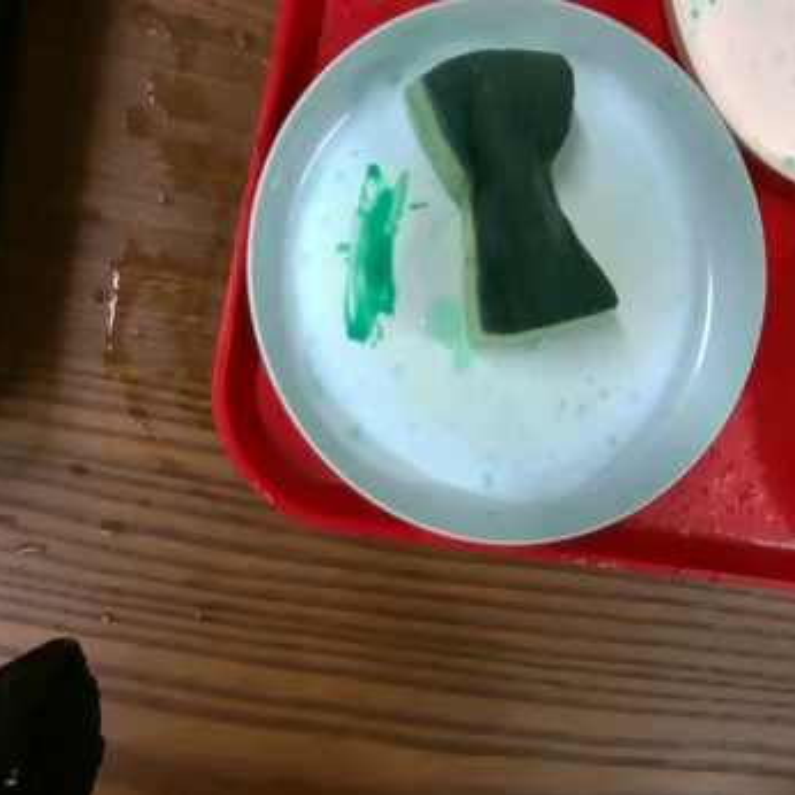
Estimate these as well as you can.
Would tapping the red tray at x=741, y=527 from the right move it closer to the middle of the image?

yes

Which side edge of the image, right or left, would the red tray at x=741, y=527 reach first if pushed sideways along the shortest route out?

right

